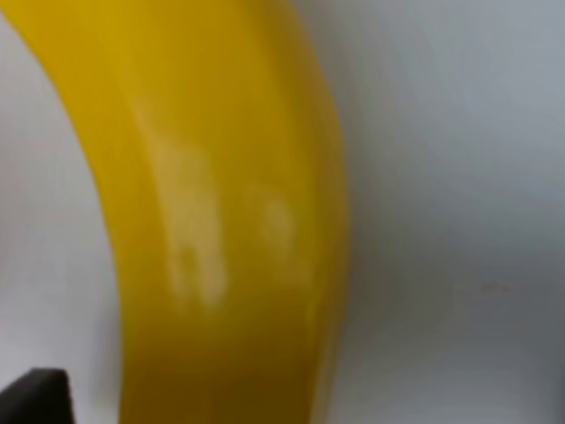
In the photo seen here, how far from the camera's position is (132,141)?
0.095 metres

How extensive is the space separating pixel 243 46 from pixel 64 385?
63 millimetres

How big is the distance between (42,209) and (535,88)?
92 millimetres

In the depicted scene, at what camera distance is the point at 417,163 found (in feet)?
0.394

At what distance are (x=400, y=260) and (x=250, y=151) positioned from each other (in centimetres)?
4.4

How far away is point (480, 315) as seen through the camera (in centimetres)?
12.4

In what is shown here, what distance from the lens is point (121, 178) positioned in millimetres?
97

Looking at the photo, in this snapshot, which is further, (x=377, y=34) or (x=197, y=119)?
(x=377, y=34)

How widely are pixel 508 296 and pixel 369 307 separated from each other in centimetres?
2.5

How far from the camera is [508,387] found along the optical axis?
0.126 meters

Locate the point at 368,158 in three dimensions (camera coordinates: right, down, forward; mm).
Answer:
(15, -10, 121)

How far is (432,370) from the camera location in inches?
5.00

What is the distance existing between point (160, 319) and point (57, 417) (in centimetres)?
2.8

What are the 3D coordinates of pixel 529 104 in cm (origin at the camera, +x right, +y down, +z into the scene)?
(4.2, -1.8, 11.6)

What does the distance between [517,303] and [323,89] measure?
5.3cm

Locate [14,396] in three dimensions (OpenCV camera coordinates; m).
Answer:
(-0.040, 0.028, 0.102)

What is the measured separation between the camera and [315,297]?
96mm

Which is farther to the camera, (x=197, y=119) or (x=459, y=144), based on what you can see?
(x=459, y=144)

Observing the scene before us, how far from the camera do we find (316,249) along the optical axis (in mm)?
95

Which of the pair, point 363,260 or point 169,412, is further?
point 363,260

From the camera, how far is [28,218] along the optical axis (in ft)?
0.427
